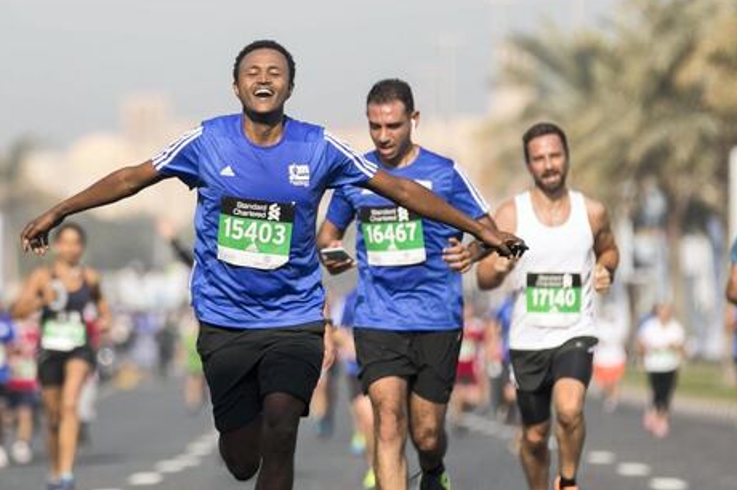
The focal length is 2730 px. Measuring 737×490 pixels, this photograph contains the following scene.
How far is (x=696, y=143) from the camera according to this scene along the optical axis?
5208 cm

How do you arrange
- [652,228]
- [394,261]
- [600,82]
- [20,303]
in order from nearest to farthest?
[394,261] < [20,303] < [600,82] < [652,228]

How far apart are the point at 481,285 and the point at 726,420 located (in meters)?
25.9

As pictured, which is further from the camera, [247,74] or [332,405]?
[332,405]

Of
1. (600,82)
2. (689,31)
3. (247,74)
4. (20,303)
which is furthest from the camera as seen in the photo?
(600,82)

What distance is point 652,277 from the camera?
79762mm

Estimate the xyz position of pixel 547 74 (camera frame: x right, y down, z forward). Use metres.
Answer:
(4.00, -3.83, 61.46)

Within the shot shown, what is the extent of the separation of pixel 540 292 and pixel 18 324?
1640cm

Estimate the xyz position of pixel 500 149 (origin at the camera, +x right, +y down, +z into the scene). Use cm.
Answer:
(311, -224, 6449)

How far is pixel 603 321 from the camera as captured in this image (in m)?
37.9

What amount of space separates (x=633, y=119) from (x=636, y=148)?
852 millimetres

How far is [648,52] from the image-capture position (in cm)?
4939

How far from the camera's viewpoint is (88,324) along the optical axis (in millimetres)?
18484

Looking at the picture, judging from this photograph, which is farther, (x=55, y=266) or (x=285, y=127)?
(x=55, y=266)

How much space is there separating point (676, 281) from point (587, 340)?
5150 cm

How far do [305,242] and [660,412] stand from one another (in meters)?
22.8

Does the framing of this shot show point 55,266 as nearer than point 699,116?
Yes

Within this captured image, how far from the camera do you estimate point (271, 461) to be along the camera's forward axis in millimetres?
10304

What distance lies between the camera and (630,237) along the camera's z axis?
256 ft

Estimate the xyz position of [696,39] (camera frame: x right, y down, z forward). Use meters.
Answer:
(5.59, -3.51, 46.87)

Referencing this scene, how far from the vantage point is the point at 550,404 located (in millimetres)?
13591

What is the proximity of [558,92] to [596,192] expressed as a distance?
19.7ft

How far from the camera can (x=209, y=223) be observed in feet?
33.5
